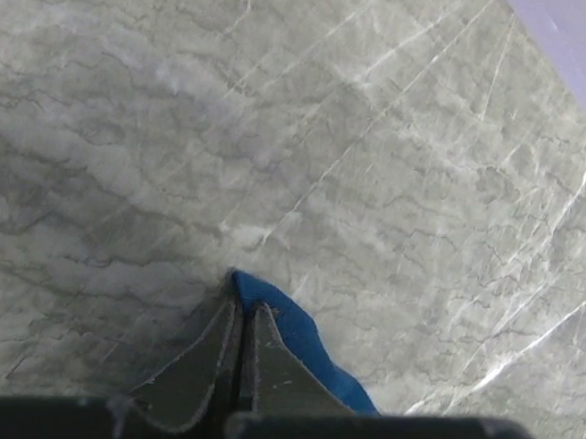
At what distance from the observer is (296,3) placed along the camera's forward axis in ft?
0.49

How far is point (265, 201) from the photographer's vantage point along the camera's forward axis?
154 mm

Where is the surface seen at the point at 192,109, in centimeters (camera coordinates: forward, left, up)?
(13.8, 2.7, 2.9)

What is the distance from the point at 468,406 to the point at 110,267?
0.555 feet

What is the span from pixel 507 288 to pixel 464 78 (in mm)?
92

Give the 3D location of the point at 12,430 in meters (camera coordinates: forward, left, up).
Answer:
(0.031, 0.018, -0.013)

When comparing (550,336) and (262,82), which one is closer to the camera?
(262,82)

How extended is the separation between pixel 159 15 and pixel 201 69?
0.02 m

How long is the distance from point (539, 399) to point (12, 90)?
10.20 inches

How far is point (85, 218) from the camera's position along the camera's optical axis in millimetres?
127

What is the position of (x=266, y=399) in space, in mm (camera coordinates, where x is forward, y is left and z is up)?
(77, 4, -28)

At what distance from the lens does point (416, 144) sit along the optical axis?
7.16 inches

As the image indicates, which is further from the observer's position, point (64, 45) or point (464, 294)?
point (464, 294)

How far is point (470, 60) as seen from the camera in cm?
18.9

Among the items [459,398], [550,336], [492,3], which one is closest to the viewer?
[492,3]

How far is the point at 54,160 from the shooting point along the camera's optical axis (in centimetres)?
12.1

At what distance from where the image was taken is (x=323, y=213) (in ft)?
0.54

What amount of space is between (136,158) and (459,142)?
0.12 metres

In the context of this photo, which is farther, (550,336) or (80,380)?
(550,336)

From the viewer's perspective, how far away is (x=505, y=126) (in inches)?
8.09

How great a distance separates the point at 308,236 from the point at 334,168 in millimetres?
23

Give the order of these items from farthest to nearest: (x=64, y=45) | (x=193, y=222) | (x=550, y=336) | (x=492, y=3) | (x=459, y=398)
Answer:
1. (x=550, y=336)
2. (x=459, y=398)
3. (x=492, y=3)
4. (x=193, y=222)
5. (x=64, y=45)

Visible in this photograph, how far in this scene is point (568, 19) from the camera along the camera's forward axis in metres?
0.20
